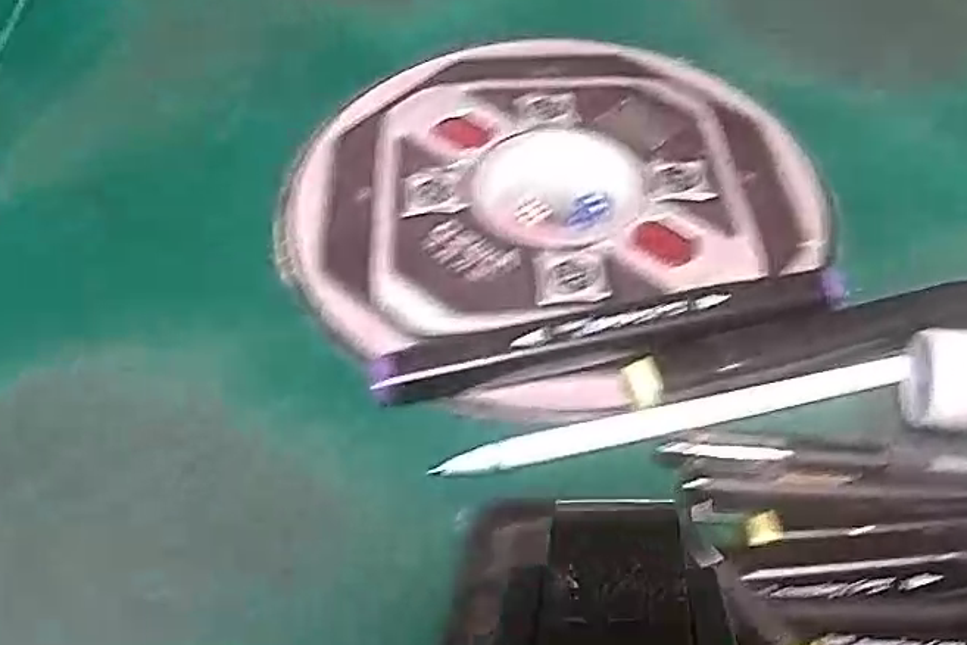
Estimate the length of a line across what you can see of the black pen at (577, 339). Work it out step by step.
Actual span ≈ 14.8 cm
Endpoints: (370, 381), (842, 286)
Span in pixels = sqrt((842 - 370)^2 + (381 - 286)^2) = 481 px
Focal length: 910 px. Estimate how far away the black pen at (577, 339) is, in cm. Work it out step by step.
Distance from the camera = focal length * actual span / span in pixels = 910 * 14.8 / 481 = 28.0 cm
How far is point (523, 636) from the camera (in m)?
0.104
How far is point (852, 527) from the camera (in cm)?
22.9
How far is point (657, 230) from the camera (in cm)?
30.9
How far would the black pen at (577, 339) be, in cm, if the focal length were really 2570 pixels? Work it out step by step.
Distance from the camera = focal length * actual span / span in pixels = 2570 * 14.8 / 481 = 79.1 cm
